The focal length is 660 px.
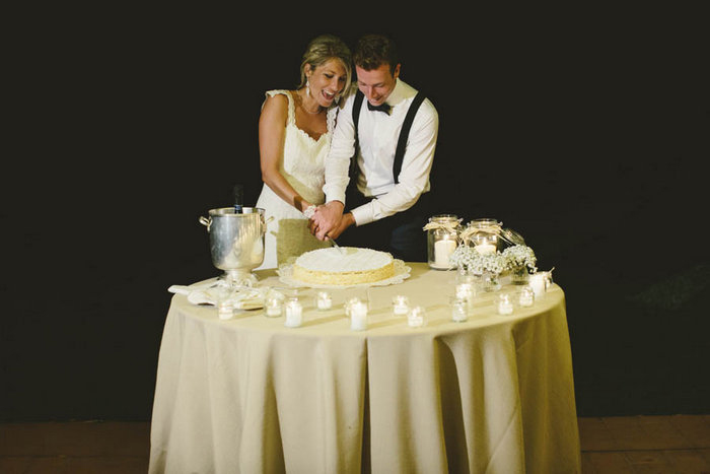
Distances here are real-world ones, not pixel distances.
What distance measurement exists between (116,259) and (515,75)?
2696mm

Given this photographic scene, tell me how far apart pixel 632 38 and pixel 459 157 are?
44.8 inches

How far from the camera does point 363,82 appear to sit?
2.83 metres

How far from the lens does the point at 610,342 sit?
12.8ft

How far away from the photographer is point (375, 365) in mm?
1725

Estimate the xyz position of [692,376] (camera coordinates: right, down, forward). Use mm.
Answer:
(1798, 741, 3504)

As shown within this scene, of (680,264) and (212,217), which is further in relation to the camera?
(680,264)

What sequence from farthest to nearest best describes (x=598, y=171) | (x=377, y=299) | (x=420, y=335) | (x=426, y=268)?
(x=598, y=171), (x=426, y=268), (x=377, y=299), (x=420, y=335)

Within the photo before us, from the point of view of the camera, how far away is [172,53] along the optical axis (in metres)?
3.69

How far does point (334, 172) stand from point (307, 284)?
0.95 m

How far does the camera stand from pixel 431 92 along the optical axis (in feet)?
11.8

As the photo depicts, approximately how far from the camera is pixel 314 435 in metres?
1.78

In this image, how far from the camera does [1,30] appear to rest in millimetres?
3684

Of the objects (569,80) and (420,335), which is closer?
(420,335)

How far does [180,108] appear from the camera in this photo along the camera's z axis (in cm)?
378

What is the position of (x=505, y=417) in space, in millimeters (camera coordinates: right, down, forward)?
(417, 500, 1821)

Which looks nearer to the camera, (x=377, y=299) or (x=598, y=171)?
(x=377, y=299)

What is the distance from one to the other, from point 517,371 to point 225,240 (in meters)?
1.02

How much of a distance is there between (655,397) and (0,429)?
319 cm

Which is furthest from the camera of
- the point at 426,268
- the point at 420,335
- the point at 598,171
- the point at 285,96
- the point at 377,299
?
the point at 598,171

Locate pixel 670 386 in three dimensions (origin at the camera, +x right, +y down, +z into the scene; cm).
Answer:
(164, 77, 341)

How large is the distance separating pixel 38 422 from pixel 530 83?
3079mm

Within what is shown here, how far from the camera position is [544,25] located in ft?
11.8
